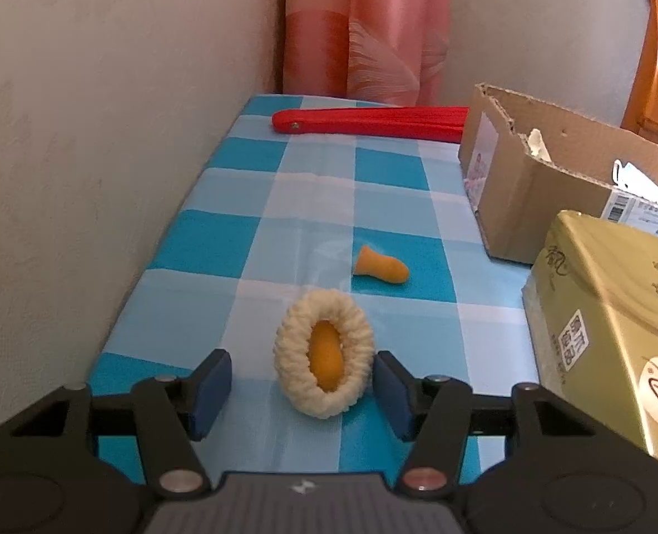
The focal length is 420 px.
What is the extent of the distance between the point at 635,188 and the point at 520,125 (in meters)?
0.109

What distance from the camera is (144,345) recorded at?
0.168 meters

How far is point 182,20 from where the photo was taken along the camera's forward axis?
200 mm

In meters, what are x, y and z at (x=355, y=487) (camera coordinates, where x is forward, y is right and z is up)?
(0.059, 0.005, -0.035)

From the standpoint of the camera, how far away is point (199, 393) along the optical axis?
3.91 inches

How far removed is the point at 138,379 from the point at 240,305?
6.0 cm

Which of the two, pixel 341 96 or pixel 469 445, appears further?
pixel 341 96

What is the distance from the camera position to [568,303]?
0.156 meters

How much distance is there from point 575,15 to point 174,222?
1156 mm

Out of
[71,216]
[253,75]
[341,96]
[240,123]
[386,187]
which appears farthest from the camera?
[341,96]

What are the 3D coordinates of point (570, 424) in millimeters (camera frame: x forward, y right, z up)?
(73, 52, -34)

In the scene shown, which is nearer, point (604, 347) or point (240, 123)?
point (604, 347)

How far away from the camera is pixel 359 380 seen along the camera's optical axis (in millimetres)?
145

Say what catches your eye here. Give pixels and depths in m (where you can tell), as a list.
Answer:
- red folding fan [369,124]: 0.348 m
- cream yarn ring [301,388]

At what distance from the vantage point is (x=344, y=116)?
0.352m

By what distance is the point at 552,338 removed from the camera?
0.165 metres

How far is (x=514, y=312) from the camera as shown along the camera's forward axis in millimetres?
204

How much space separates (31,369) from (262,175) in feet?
0.675
